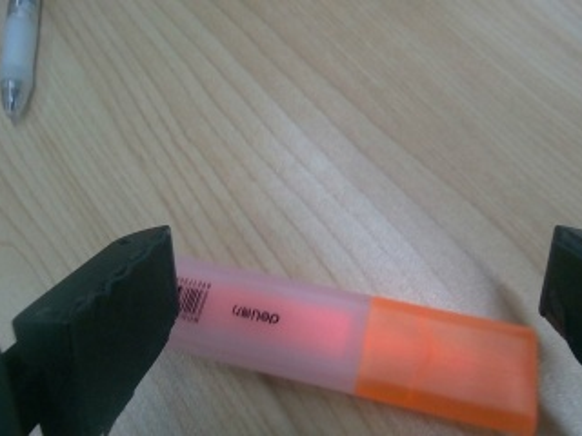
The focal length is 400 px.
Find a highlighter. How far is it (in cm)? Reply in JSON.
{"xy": [348, 346], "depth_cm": 9.3}
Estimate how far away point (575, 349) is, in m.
0.080
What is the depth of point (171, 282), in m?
0.084
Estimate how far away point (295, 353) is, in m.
0.095
